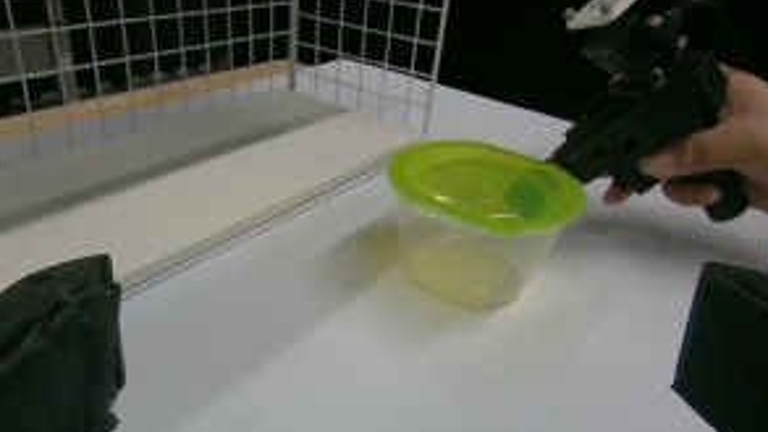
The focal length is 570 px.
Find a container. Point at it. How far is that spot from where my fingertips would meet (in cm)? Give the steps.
Where the fingertips would meet: pixel (397, 292), depth ≈ 11.2 cm
Container: pixel (470, 252), depth ≈ 29.0 cm
Forward = object depth − fingertip depth = 29.0 − 11.2 = 17.8 cm
Right of the fingertips ≈ 5.4 cm
Down from the fingertips ≈ -1.0 cm
Straight-line distance = √(forward² + right² + down²) = √(17.8² + 5.4² + (-1.0)²) = 18.6 cm
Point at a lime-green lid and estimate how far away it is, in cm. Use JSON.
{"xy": [470, 181], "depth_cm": 33.8}
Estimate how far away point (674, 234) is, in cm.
40.7
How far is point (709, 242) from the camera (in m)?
0.401
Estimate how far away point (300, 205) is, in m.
0.379
